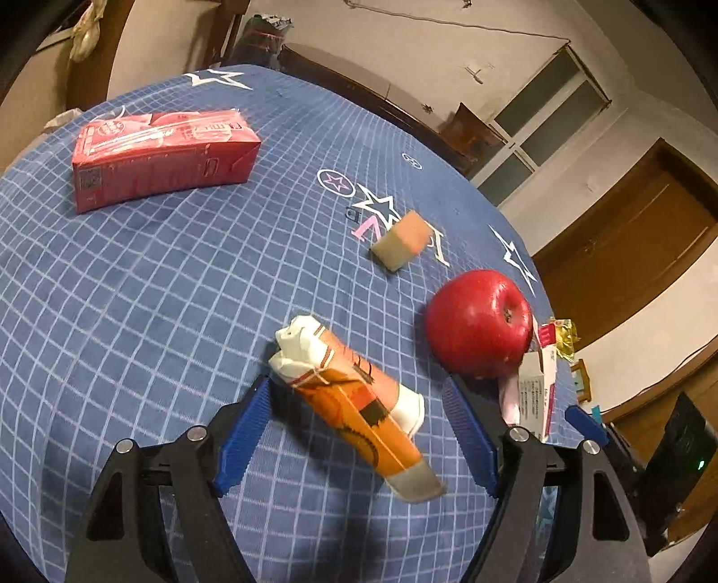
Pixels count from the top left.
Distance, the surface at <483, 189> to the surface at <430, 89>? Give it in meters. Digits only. 1.00
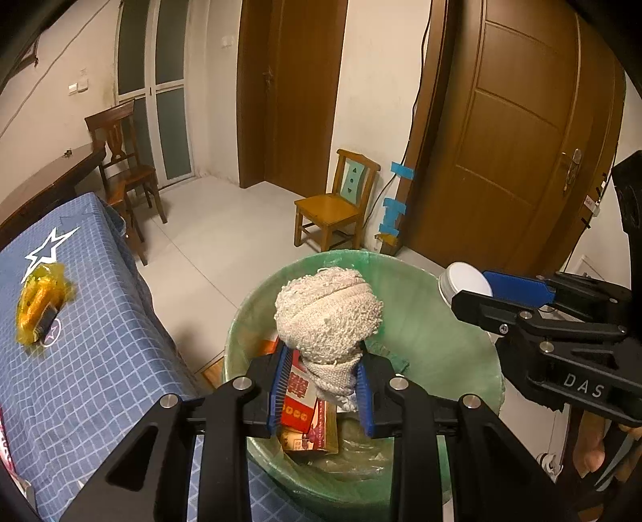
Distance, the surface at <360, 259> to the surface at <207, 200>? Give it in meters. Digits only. 1.83
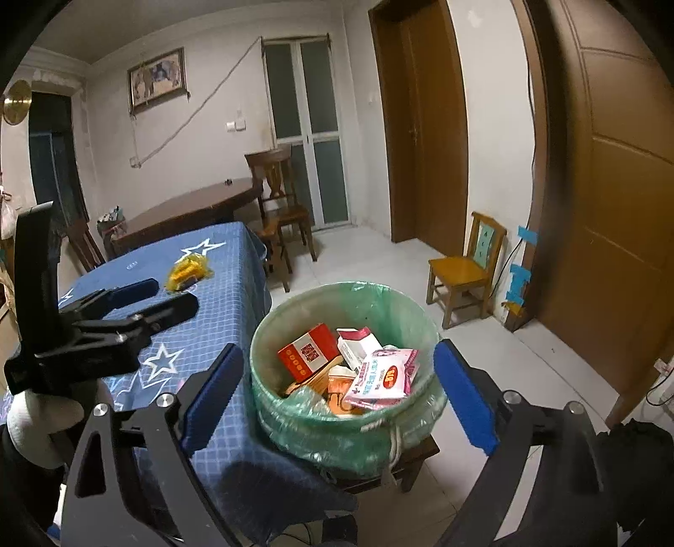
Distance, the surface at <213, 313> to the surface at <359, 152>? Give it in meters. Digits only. 2.36
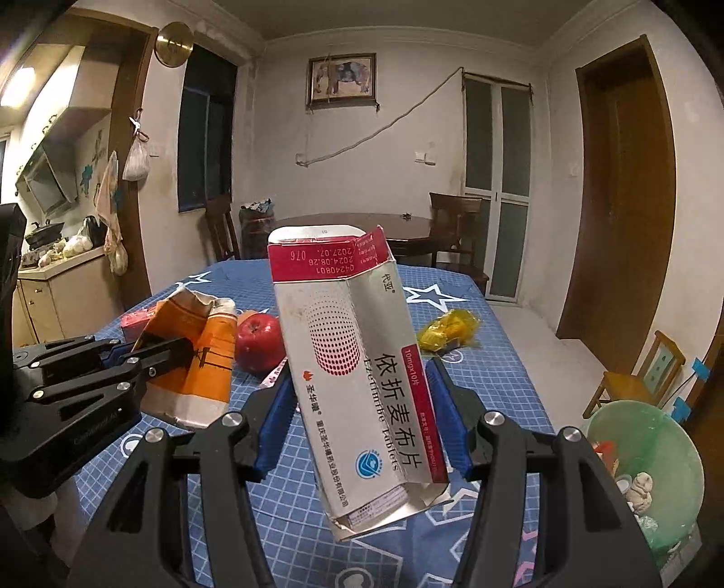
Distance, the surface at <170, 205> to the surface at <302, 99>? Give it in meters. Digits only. 1.44
